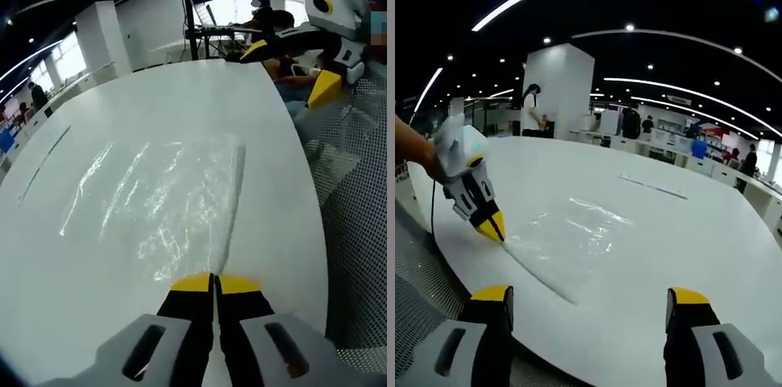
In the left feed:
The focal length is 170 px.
Prompt: Report the depth value at the surface at 153,274.
Response: I'd say 140 mm.

Prompt: What is the distance between the camera and the broad white tabletop at 151,113?
Response: Somewhere near 310 mm.

Prompt: For this image, determine the depth of the surface at 164,161.
Response: About 218 mm.

Prompt: Quick check: how far is the surface at 142,83 from the broad white tabletop at 151,113?
Response: ~274 mm

